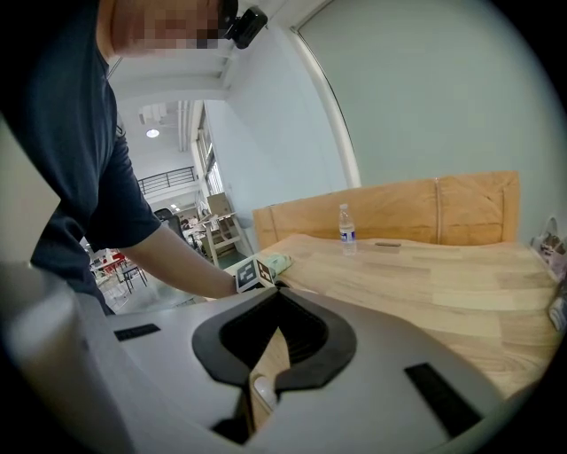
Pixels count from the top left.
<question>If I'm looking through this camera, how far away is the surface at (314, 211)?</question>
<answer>approximately 0.93 metres</answer>
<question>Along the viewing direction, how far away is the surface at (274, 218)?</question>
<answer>approximately 1.33 metres</answer>
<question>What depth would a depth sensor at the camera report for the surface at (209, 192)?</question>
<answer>approximately 4.88 metres</answer>
